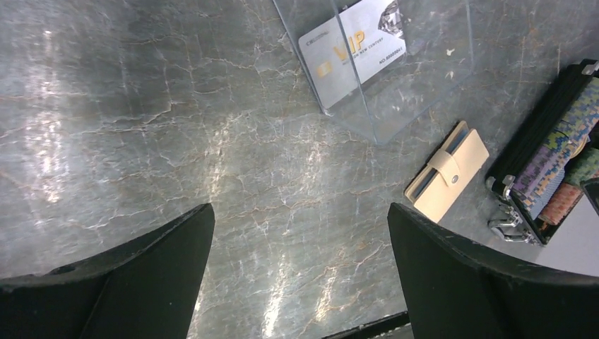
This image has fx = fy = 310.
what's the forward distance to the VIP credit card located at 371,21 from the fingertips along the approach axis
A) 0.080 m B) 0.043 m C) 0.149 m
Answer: C) 0.149 m
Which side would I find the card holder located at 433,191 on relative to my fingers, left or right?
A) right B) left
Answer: A) right
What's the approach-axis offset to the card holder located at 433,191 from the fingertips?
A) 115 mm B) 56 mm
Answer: A) 115 mm
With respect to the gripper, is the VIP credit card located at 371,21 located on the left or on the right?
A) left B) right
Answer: B) right
